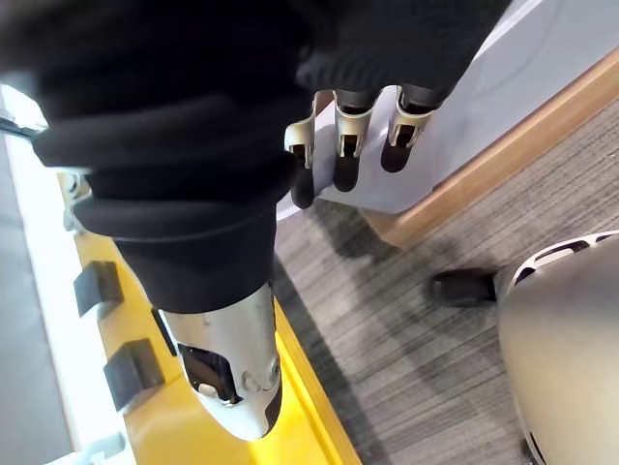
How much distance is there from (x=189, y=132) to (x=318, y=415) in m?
0.49

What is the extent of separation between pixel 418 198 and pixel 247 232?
0.39 m

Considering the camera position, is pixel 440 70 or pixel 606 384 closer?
pixel 440 70

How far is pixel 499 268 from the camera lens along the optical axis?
518mm

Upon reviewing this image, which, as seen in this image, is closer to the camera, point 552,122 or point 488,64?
point 488,64

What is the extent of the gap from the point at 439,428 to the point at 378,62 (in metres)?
0.65

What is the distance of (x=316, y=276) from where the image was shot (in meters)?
0.68

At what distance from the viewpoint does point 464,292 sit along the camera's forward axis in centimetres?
52.2

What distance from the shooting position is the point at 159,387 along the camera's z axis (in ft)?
1.81

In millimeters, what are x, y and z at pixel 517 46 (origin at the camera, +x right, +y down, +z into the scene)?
(153, -140, 207)

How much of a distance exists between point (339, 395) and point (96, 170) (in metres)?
0.68

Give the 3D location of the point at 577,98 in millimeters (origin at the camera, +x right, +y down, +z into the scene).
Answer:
(357, -186, 374)

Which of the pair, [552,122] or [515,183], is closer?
[552,122]

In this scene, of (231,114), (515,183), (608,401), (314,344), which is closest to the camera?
(231,114)

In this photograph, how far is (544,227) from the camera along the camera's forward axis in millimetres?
496

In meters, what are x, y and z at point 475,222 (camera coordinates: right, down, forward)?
(0.319, -0.037, 0.543)

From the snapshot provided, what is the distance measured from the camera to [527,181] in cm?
51.3

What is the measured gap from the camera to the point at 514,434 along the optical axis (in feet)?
1.58

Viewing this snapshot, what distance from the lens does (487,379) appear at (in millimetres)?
508

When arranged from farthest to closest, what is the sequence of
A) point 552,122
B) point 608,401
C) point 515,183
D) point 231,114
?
point 515,183 → point 552,122 → point 608,401 → point 231,114

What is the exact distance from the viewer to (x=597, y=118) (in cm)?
47.5

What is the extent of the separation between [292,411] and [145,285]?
1.456ft

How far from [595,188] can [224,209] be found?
64.8 centimetres
